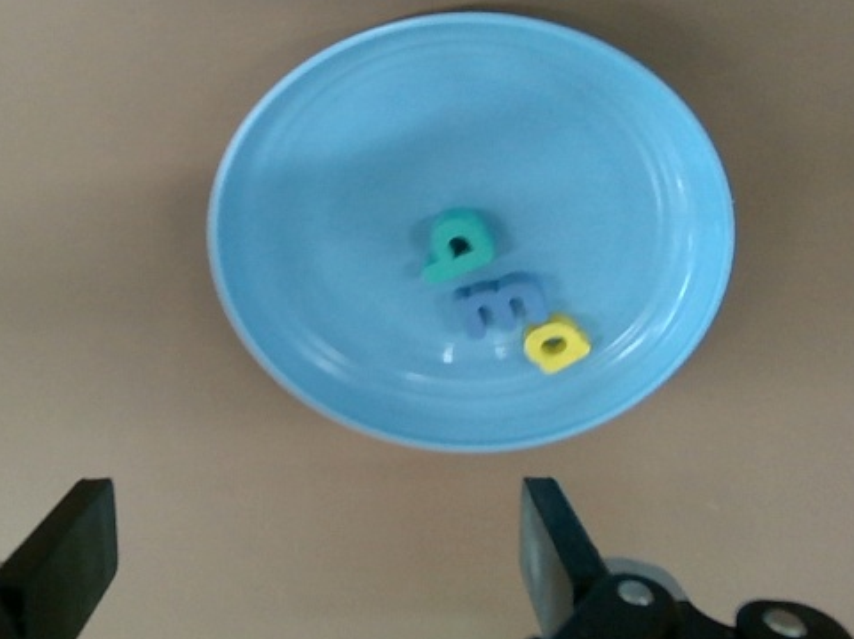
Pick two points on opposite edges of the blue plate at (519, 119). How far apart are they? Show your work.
Actual size ≈ 19.3 cm
Opposite edges: (208, 231), (732, 231)
Apparent size = 732 - 208 = 524 px
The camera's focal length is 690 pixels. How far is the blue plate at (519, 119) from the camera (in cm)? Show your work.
Depth = focal length · actual size / apparent size = 690 · 19.3 / 524 = 25.4 cm
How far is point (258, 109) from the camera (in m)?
0.235
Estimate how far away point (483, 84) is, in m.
0.243
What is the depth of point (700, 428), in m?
0.322
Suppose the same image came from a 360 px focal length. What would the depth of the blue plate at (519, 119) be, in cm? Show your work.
Depth = focal length · actual size / apparent size = 360 · 19.3 / 524 = 13.3 cm
